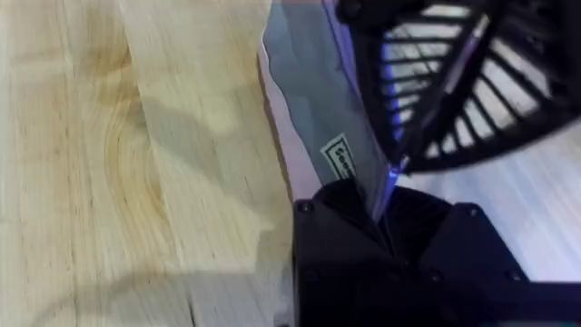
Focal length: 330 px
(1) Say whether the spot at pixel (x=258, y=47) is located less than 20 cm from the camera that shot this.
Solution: Nope
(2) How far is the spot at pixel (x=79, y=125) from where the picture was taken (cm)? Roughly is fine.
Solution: 26 cm
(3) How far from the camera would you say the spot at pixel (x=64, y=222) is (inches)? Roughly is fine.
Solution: 9 in
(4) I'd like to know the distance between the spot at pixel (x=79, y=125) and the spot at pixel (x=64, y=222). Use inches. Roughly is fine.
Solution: 3 in
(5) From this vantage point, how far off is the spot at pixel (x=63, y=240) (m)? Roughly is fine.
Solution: 0.22 m
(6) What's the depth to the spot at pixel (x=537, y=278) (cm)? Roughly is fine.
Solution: 25 cm
